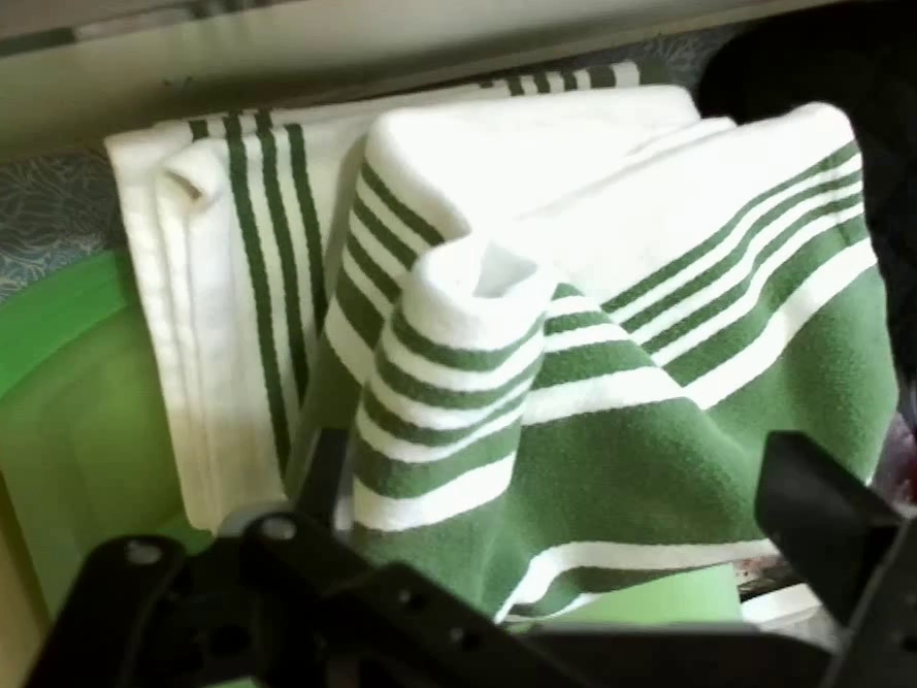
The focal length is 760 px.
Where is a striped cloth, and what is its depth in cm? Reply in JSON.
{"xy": [576, 347], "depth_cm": 26.2}
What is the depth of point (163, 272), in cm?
27.1
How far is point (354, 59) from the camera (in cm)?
27.1
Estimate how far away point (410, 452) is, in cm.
19.2
